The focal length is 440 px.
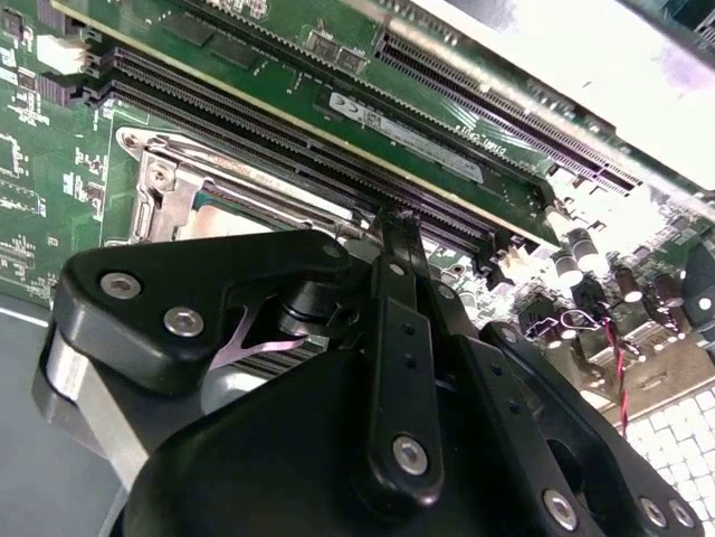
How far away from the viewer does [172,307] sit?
0.075 metres

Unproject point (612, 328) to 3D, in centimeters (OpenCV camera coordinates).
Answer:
(9.4, 2.3, 16.1)

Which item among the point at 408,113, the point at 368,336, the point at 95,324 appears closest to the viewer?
the point at 95,324

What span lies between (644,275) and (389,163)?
123mm

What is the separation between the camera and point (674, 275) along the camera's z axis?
0.166 m

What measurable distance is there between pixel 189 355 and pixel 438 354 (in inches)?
2.32

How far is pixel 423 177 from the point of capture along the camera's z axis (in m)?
0.111

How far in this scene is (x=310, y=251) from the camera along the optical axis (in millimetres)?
110

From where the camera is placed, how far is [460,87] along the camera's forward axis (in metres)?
0.116

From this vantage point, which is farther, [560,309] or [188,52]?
[560,309]

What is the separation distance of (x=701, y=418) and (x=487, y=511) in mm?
130

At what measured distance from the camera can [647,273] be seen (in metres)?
0.167

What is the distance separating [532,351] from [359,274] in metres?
0.051

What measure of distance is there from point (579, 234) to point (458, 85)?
0.252 ft

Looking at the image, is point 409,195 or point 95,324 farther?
point 409,195

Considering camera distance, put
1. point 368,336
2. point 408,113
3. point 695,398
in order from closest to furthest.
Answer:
1. point 368,336
2. point 408,113
3. point 695,398

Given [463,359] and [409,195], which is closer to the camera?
[463,359]

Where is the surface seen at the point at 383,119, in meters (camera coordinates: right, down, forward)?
(0.007, -0.040, 0.120)

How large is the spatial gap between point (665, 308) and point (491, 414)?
0.425ft

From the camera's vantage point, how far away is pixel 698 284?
16.0 centimetres

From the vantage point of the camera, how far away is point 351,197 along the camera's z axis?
0.151 metres

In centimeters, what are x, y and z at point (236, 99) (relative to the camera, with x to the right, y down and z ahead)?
(-3.5, -4.9, 12.8)

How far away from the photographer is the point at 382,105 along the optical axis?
0.409ft
